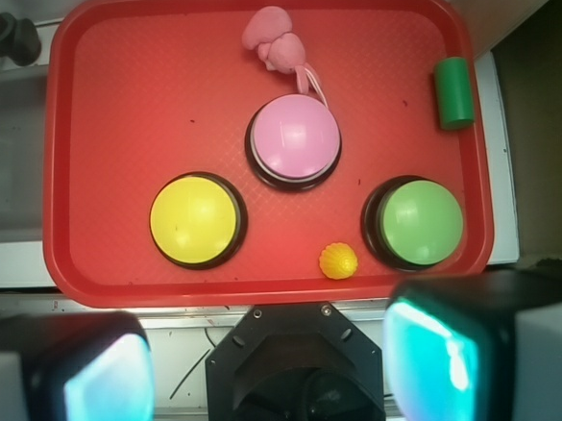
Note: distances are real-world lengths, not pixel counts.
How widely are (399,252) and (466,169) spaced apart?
0.380ft

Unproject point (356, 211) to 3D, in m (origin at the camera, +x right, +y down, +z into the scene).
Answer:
(0.070, 0.001, 0.295)

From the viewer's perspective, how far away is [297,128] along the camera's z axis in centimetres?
26.7

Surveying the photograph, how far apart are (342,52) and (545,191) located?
23.0 cm

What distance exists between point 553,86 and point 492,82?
0.065 meters

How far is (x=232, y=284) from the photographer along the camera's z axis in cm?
28.0

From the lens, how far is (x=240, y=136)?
11.70 inches

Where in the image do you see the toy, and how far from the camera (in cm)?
[276, 43], 26.9 cm

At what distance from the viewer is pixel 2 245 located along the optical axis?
283 mm

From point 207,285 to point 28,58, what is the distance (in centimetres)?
29.1

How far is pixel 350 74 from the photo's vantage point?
0.309 m

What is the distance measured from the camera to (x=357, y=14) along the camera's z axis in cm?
31.6

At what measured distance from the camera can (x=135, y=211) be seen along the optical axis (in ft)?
0.934

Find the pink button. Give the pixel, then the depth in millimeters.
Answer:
[294,140], 267 millimeters

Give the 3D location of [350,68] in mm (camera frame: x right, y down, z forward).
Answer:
(68, -139, 310)

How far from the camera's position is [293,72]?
0.918 ft
